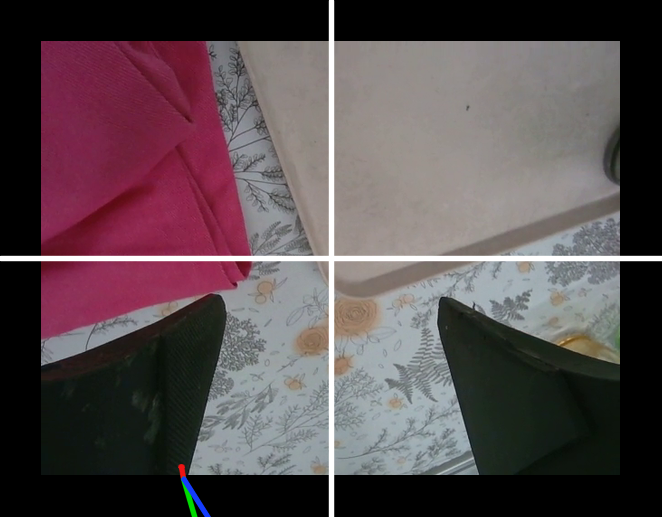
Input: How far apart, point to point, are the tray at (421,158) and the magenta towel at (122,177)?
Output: Approximately 18.4 cm
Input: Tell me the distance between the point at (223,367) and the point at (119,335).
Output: Approximately 8.5 cm
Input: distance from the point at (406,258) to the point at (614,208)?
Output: Approximately 17.9 cm
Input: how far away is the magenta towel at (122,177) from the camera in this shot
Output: Approximately 18.4 cm
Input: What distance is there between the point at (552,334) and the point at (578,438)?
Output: Approximately 33.7 cm
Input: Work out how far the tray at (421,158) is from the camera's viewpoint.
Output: Approximately 24.4 cm
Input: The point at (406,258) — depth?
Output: Approximately 27.8 cm
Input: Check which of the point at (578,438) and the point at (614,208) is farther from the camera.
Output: The point at (614,208)
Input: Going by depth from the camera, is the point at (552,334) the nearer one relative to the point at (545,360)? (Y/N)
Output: N
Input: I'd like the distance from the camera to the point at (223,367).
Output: Approximately 30.2 cm
